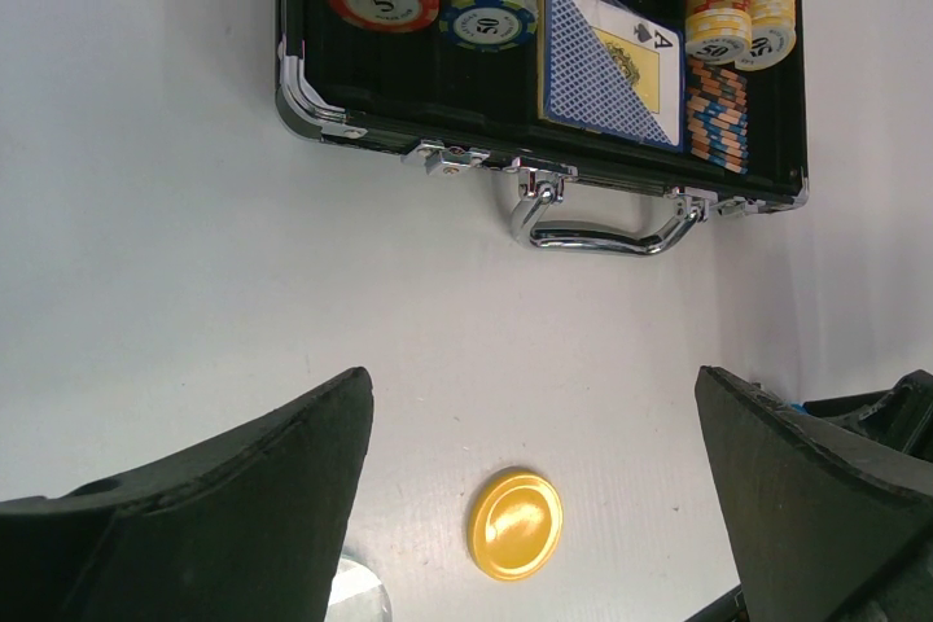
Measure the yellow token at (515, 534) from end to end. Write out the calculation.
Real size ≈ 5.0 cm
Opposite edges: (515, 472), (515, 579)
Size in the image = 579 − 472 = 107 px
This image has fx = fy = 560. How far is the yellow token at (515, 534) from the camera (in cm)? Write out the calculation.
Depth = focal length × real size ÷ size in the image = 560 × 5.0 ÷ 107 = 26.2 cm
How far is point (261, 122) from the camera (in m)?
0.20
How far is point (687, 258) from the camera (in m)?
0.34
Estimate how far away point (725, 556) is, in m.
0.35
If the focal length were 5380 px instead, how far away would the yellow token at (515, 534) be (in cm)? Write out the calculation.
Depth = focal length × real size ÷ size in the image = 5380 × 5.0 ÷ 107 = 251.4 cm
